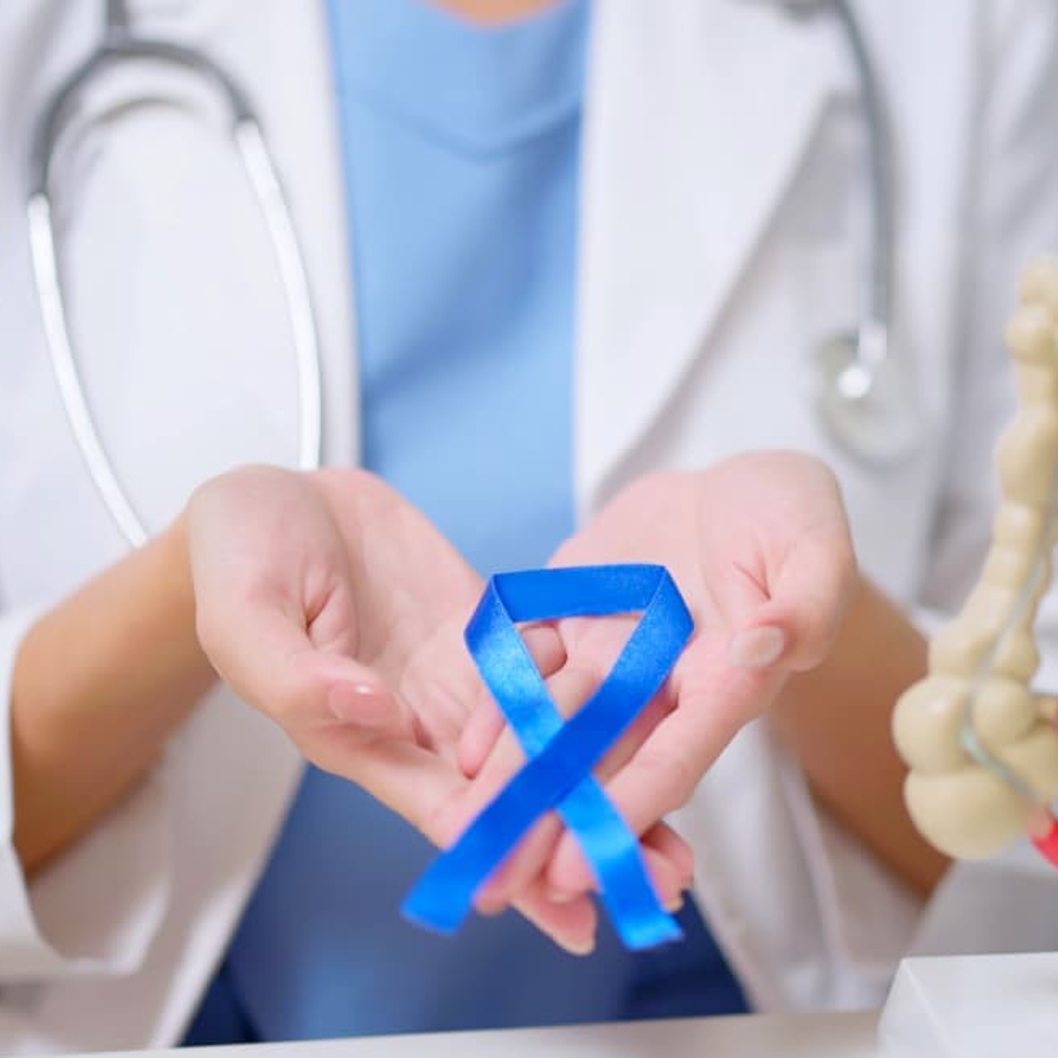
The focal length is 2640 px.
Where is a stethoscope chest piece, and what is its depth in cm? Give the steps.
Position in the image: (868, 398)
Endpoints: (839, 335), (896, 462)
Apparent size = √((896 − 839)² + (462 − 335)²) = 139 px
Actual size ≈ 5.4 cm
Depth = focal length × actual size / apparent size = 2640 × 5.4 / 139 = 102.6 cm
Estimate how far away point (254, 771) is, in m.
0.946
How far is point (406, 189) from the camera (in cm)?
103.4
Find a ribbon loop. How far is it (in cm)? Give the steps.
Position in the image: (565, 743)
Endpoints: (454, 930), (600, 568)
Apparent size = √((600 − 454)² + (930 − 568)²) = 390 px
Actual size ≈ 10.4 cm
Depth = focal length × actual size / apparent size = 2640 × 10.4 / 390 = 70.4 cm
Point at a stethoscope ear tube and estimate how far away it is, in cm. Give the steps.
Position in the image: (278, 247)
Endpoints: (148, 536), (151, 44)
Apparent size = √((151 − 148)² + (536 − 44)²) = 492 px
Actual size ≈ 18.1 cm
Depth = focal length × actual size / apparent size = 2640 × 18.1 / 492 = 97.1 cm
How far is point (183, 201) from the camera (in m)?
0.996
